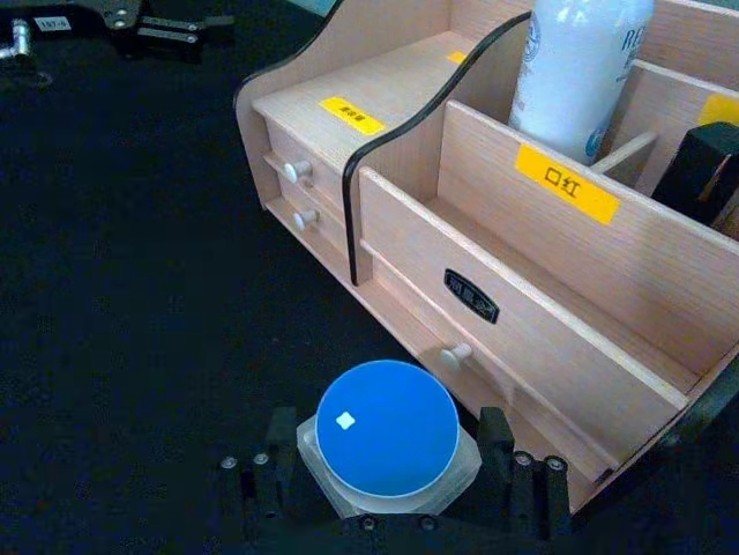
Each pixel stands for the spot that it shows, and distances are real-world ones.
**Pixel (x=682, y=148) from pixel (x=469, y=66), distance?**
10.4 cm

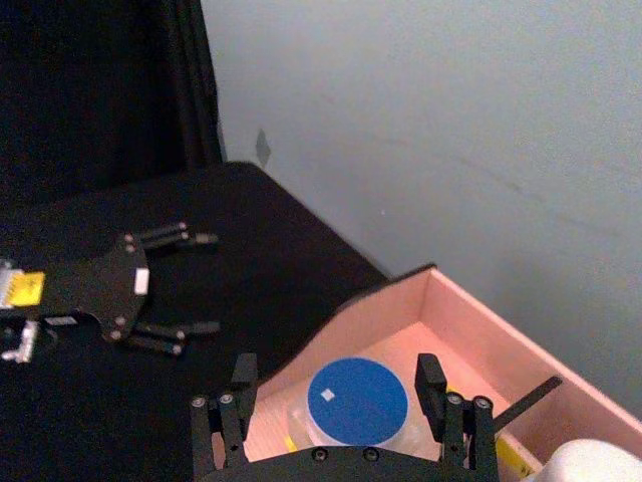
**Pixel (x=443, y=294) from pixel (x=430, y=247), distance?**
14.3 cm

